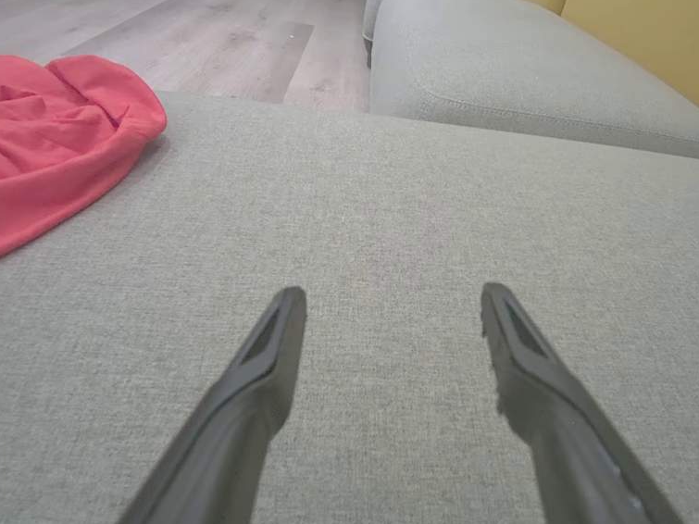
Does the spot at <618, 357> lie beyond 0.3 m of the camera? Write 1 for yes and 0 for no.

0

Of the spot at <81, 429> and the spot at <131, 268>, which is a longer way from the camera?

spot at <131, 268>

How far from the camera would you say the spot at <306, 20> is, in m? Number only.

2.31

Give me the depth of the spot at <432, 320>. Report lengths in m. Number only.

0.22

